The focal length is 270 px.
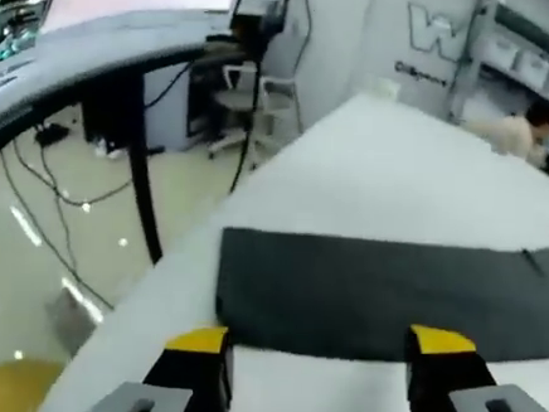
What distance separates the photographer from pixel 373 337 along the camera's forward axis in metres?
0.13

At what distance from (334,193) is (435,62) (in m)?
2.63

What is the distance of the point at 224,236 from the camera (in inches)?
7.27

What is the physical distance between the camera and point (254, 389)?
0.10 meters

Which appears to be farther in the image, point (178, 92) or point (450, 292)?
point (178, 92)

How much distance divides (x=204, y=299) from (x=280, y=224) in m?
0.09

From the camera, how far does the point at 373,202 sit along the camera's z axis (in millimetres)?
248

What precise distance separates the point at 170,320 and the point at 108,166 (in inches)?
83.05

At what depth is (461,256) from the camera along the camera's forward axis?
192 millimetres

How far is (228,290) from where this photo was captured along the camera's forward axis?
14.8cm

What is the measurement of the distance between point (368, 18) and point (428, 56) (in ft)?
2.28

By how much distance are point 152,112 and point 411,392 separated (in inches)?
84.85

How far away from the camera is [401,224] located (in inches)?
8.74

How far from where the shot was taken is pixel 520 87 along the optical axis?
149.6 centimetres

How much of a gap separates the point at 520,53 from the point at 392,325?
248.6 cm

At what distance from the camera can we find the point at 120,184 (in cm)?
163.0

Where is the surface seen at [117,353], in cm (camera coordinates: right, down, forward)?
(-8.3, 7.2, 10.4)

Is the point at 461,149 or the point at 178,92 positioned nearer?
the point at 461,149

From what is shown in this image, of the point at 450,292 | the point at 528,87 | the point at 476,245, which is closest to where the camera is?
the point at 450,292

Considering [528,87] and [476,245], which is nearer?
[476,245]

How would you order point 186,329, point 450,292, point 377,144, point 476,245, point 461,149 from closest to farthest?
point 186,329
point 450,292
point 476,245
point 377,144
point 461,149

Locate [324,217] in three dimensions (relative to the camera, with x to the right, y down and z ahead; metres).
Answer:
(0.041, 0.009, 0.218)

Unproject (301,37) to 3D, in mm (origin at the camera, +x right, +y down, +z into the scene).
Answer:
(183, -1528, 2076)
